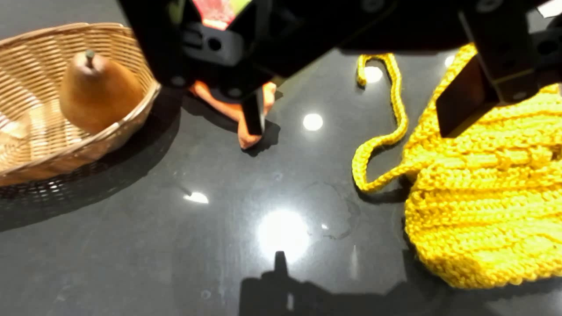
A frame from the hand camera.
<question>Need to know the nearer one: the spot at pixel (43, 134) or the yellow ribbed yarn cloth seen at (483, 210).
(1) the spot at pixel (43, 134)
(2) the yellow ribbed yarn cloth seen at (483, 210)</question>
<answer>(2) the yellow ribbed yarn cloth seen at (483, 210)</answer>
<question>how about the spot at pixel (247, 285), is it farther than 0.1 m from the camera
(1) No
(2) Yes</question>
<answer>(2) Yes</answer>
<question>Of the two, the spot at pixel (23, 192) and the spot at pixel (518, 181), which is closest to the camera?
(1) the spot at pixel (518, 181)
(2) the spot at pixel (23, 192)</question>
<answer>(1) the spot at pixel (518, 181)</answer>
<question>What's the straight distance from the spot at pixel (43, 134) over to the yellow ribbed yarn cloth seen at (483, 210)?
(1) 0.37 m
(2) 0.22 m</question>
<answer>(1) 0.37 m</answer>
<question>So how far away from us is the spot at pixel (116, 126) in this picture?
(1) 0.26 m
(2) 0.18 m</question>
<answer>(1) 0.26 m</answer>
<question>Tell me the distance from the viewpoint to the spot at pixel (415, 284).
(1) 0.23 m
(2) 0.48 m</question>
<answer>(1) 0.23 m</answer>
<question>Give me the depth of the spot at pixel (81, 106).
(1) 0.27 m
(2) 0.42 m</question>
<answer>(1) 0.27 m</answer>
